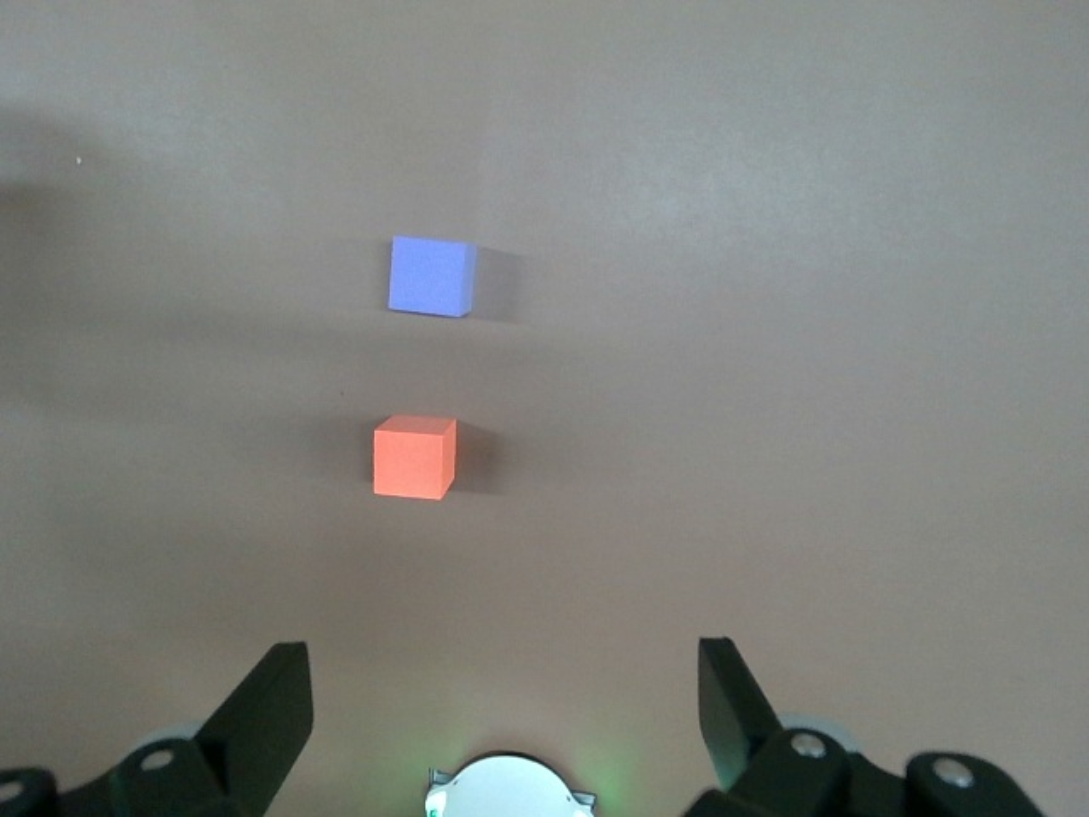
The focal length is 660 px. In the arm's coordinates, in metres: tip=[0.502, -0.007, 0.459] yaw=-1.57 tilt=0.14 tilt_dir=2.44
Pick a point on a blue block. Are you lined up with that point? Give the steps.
Blue block: at (433, 271)
Spot straight below the gripper: (577, 365)
Error right in the image ≈ -0.117 m
Error up in the image ≈ 0.088 m
Image right, in the arm's axes = (cos(yaw), sin(yaw)) = (cos(-1.57), sin(-1.57)) = (0.001, -1.000)
Image up, in the arm's axes = (-sin(yaw), cos(yaw)) = (1.000, 0.001)
Move = error right · image right + error up · image up = -0.117 · (0.001, -1.000) + 0.088 · (1.000, 0.001) = (0.088, 0.117) m
Target = tip + move = (0.502, -0.007) + (0.088, 0.117) = (0.590, 0.110) m
Distance to move = √(0.088² + 0.117²) = 0.146 m
Lined up (within 0.02 m)? 0.146 ≥ 0.02, so no
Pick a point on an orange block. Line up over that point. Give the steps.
Orange block: at (414, 446)
Spot straight below the gripper: (577, 365)
Error right in the image ≈ -0.142 m
Error up in the image ≈ -0.064 m
Image right, in the arm's axes = (cos(yaw), sin(yaw)) = (cos(-1.57), sin(-1.57)) = (0.001, -1.000)
Image up, in the arm's axes = (-sin(yaw), cos(yaw)) = (1.000, 0.001)
Move = error right · image right + error up · image up = -0.142 · (0.001, -1.000) + (-0.064) · (1.000, 0.001) = (-0.064, 0.142) m
Target = tip + move = (0.502, -0.007) + (-0.064, 0.142) = (0.438, 0.135) m
Distance to move = √((-0.064)² + 0.142²) = 0.156 m
Already lined up (within 0.02 m)? 0.156 ≥ 0.02, so no
